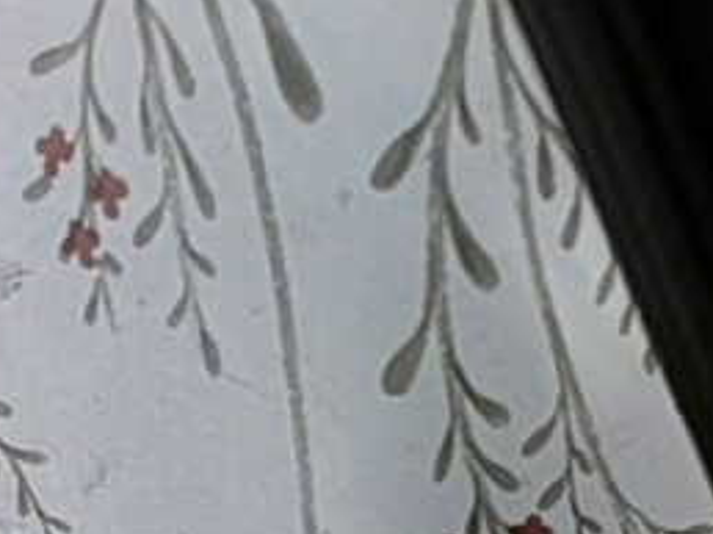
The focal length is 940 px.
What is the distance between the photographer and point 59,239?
0.272 feet

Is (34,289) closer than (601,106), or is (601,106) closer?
(601,106)

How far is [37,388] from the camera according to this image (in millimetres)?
87

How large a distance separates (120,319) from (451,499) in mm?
34

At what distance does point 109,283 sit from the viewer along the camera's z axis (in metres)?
0.083

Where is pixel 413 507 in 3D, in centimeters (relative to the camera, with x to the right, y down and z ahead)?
(0.5, 2.2, 8.4)

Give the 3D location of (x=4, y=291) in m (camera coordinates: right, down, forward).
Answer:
(-0.033, 0.002, 0.085)

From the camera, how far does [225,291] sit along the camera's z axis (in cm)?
8.1

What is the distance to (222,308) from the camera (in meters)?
0.082

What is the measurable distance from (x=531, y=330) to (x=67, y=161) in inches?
1.69

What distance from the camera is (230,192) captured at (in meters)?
0.079

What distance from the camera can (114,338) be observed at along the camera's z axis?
0.277ft

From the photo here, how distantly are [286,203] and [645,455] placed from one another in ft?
0.124

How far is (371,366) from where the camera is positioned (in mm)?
81

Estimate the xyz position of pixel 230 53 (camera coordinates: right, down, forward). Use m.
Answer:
(-0.011, -0.017, 0.076)

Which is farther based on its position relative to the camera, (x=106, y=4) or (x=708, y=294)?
(x=106, y=4)

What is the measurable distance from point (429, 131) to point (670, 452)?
0.035 m

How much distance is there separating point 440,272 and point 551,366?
1.2 centimetres

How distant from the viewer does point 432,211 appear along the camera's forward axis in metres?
0.076

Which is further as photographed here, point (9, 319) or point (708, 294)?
point (9, 319)
